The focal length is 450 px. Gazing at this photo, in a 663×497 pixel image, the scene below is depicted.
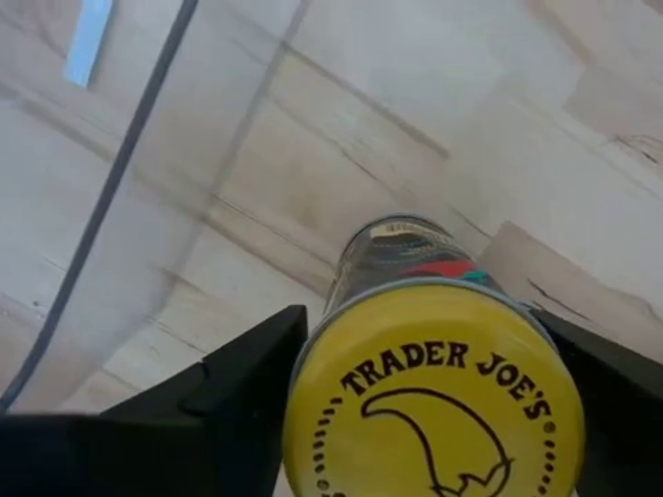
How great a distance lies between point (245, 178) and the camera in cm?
17.2

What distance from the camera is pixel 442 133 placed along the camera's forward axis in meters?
0.161

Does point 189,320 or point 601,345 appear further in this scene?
point 189,320

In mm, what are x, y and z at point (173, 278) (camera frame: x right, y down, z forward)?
(-62, 12, 183)

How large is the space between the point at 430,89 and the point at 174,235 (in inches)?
4.37

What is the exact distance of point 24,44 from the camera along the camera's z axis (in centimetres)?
17.2

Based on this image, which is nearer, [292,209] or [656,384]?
[656,384]

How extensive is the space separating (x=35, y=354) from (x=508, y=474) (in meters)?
0.198

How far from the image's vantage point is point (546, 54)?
151 millimetres

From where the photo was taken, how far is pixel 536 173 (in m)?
0.159

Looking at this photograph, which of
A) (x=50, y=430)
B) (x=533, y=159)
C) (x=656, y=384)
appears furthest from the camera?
(x=533, y=159)

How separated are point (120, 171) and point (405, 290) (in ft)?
0.474

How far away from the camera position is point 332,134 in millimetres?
165

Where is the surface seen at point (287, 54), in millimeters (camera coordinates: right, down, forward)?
(-15, -69, 162)

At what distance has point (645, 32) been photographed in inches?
5.74

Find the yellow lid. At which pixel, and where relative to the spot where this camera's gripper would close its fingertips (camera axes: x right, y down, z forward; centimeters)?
(434, 401), offset (-0.6, 0.4, -4.1)

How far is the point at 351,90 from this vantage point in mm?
162

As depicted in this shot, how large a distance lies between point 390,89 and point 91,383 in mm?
170
